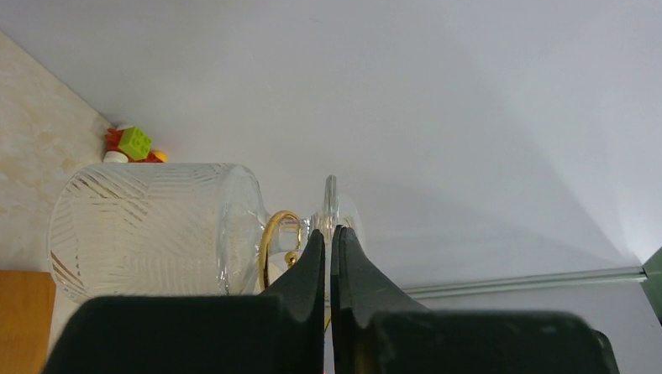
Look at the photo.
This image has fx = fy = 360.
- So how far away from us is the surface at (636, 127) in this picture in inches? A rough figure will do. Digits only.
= 20
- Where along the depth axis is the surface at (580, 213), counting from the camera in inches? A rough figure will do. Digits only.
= 29
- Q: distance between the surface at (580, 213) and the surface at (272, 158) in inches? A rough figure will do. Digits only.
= 25
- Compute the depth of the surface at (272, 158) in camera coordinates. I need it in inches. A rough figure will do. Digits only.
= 23
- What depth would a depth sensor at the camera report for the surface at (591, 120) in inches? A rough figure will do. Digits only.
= 20
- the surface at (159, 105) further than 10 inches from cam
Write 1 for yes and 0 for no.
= 1
